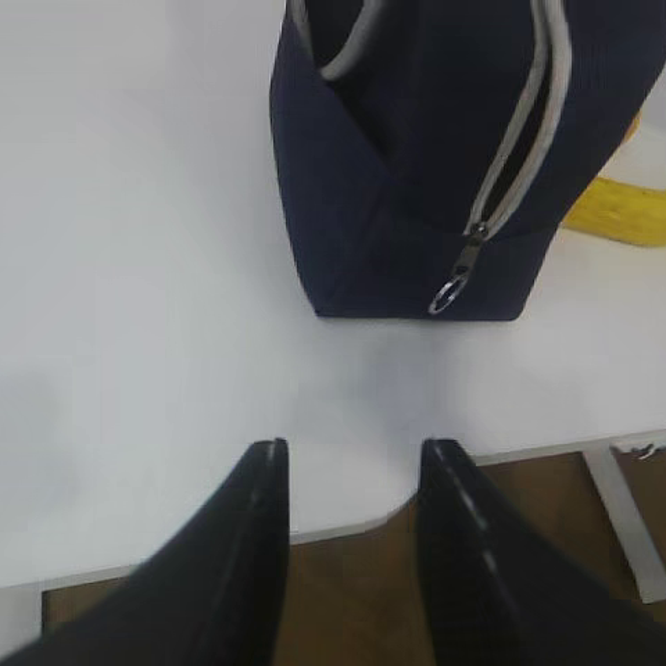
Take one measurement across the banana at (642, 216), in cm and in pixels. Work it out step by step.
True size ≈ 4.3 cm
Endpoints: (639, 187), (645, 245)
Apparent size = √((645 - 639)² + (245 - 187)²) = 58 px
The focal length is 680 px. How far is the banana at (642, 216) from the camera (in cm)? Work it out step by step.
Distance from the camera = focal length × true size / apparent size = 680 × 4.3 / 58 = 50.4 cm
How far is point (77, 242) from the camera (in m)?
0.42
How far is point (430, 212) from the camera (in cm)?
32.6
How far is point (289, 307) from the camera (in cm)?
42.4
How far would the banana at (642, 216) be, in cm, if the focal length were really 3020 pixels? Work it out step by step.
Distance from the camera = focal length × true size / apparent size = 3020 × 4.3 / 58 = 223.9 cm
